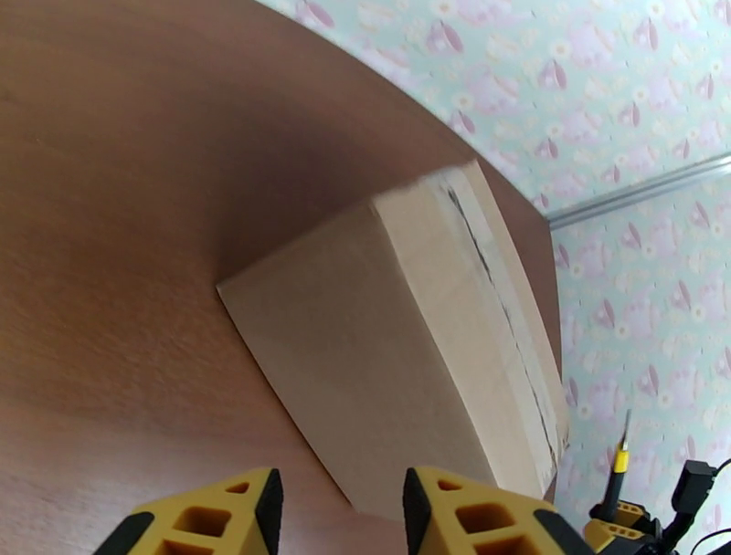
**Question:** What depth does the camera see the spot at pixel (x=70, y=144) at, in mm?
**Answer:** approx. 217mm

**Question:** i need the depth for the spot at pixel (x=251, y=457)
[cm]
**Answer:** approx. 27cm

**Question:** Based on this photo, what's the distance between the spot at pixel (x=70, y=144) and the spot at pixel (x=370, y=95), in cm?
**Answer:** approx. 37cm

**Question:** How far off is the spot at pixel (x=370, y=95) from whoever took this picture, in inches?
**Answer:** approx. 18in

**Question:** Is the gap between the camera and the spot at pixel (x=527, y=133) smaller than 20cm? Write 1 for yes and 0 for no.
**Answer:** 0

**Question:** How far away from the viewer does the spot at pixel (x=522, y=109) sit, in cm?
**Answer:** approx. 55cm

